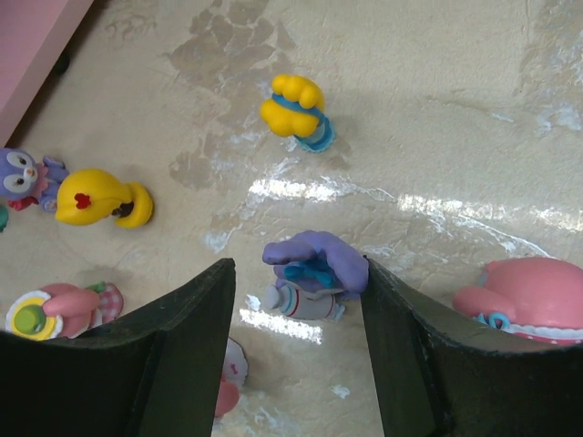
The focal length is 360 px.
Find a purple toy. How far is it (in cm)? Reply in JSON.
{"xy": [314, 259], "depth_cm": 14.8}
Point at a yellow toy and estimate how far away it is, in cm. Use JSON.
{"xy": [89, 196], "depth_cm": 20.5}
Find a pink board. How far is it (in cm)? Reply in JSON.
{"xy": [37, 27], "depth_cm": 27.3}
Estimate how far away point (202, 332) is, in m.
0.102
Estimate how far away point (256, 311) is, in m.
0.215
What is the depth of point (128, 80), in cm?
27.1
